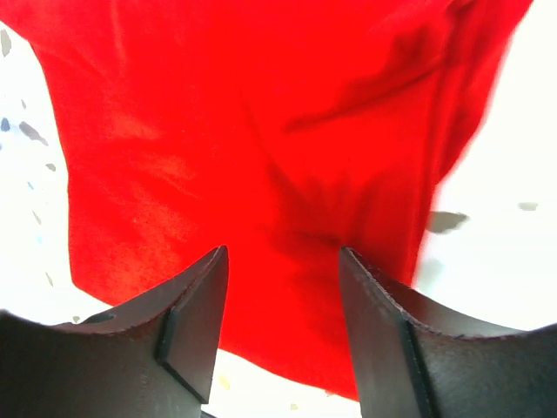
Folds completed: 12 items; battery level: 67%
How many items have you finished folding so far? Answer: I have finished folding 12 items so far.
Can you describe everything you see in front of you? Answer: A bright red piece of fabric with some folds and creases lies on a white surface scattered with small, faint marks in grey and other colours. My two dark gripper fingers are visible at the bottom of the view, reaching in over the scene.
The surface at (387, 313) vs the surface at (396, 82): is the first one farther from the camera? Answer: no
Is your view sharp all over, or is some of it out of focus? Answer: Partly blurry, especially on the right
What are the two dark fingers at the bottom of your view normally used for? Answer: Gripping and picking up objects
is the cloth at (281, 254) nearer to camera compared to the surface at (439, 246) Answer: no
